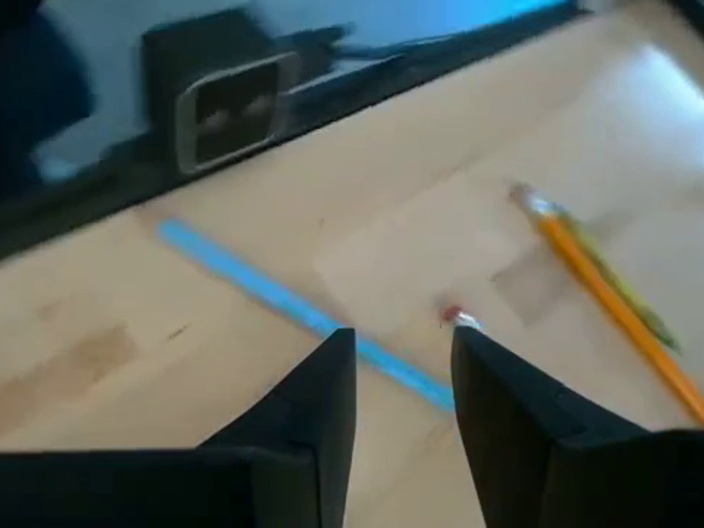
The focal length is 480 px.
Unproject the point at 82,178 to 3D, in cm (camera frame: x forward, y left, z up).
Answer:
(17.3, 9.7, 3.1)

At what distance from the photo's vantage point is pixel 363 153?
0.223 meters

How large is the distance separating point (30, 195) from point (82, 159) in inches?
0.87

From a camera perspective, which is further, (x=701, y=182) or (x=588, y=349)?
(x=701, y=182)

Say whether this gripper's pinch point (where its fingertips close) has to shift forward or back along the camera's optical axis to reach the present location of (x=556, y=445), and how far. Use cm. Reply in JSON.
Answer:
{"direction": "back", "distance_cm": 5.2}

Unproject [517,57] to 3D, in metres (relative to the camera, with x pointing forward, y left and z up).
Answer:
(0.295, -0.102, 0.128)

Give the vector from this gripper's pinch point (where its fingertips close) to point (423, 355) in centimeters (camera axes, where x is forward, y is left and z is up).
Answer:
(8.2, -1.7, -1.8)

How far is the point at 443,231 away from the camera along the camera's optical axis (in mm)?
221

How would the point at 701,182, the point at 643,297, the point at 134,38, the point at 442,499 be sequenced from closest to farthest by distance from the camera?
the point at 442,499, the point at 134,38, the point at 643,297, the point at 701,182

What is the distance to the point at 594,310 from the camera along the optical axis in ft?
0.761

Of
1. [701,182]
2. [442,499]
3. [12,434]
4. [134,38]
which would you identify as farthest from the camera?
[701,182]

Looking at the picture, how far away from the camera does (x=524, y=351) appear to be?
20.8 cm

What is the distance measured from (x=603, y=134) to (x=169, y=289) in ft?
0.879

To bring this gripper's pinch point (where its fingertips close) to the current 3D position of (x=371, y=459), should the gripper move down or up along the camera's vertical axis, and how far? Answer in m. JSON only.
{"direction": "down", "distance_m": 0.050}

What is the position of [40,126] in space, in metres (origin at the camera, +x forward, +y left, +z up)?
(0.176, 0.115, 0.050)

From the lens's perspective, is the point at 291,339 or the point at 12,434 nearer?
the point at 12,434

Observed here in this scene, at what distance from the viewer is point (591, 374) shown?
0.215 metres

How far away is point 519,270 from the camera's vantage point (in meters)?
0.226

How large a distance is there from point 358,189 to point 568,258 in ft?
0.369

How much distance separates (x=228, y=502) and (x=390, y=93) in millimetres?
234

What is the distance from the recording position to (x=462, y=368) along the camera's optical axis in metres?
0.090

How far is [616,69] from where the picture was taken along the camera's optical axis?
329mm

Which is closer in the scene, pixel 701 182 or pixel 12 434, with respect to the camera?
pixel 12 434

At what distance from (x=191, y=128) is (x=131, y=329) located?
0.070 metres

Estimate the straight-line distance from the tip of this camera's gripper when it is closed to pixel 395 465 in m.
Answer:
0.081

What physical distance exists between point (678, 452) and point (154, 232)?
0.171 m

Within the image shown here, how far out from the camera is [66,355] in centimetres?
15.1
